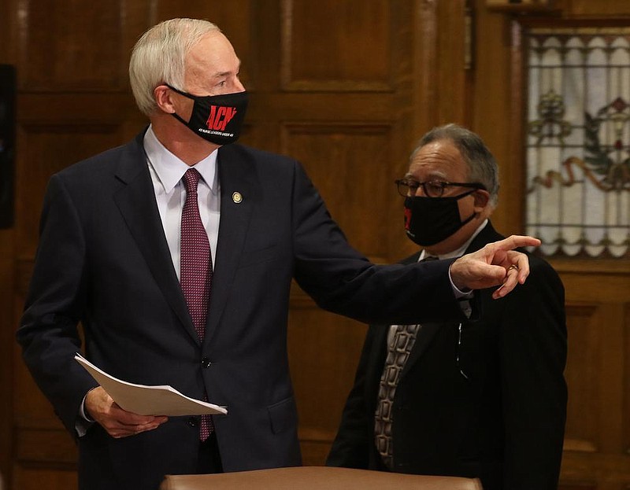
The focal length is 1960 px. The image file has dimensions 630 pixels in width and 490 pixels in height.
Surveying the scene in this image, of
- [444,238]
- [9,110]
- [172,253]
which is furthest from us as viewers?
[9,110]

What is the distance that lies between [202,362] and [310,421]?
2.99 meters

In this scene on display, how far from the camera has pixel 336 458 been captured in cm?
577

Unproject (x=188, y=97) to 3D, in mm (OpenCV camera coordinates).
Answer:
(-311, -364, 4820)

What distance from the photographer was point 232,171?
16.2 ft

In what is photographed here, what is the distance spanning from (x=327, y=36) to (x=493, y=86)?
660 mm

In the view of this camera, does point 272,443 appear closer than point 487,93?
Yes

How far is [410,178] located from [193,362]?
142 cm

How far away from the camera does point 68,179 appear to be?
4.77m

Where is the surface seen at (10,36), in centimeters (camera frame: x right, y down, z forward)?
(-122, -83, 784)

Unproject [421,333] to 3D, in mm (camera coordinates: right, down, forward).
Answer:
(297, 248, 5457)

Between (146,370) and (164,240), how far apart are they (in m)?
0.31

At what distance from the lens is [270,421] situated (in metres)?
4.73

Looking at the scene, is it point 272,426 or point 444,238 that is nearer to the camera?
point 272,426

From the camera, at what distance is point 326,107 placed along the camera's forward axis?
752 centimetres

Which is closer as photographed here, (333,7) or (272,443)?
(272,443)

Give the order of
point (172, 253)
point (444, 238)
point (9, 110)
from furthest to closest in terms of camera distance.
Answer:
point (9, 110) > point (444, 238) > point (172, 253)

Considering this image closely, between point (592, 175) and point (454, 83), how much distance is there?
0.64 m

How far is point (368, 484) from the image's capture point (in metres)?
3.44

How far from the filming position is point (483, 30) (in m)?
7.41

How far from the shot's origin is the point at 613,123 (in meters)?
7.41

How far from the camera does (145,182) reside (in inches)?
188

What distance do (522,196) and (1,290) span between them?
2.14 m
